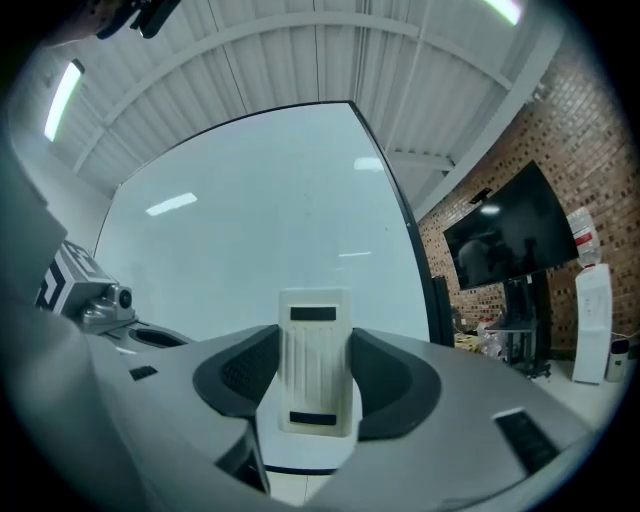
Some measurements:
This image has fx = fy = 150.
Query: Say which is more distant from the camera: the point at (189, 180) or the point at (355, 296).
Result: Probably the point at (189, 180).
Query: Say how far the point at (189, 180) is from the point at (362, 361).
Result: Best guess: 48.3 cm.
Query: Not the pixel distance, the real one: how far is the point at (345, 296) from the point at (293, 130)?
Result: Around 40.6 cm, point to point.
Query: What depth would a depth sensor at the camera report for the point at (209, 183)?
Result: Depth: 27.6 cm.
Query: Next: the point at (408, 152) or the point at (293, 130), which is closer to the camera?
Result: The point at (293, 130) is closest.
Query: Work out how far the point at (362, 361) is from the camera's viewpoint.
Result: Its depth is about 7.9 cm.
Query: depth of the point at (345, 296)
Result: Around 9.6 cm.
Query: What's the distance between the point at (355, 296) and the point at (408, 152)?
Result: 212.8 cm or so.
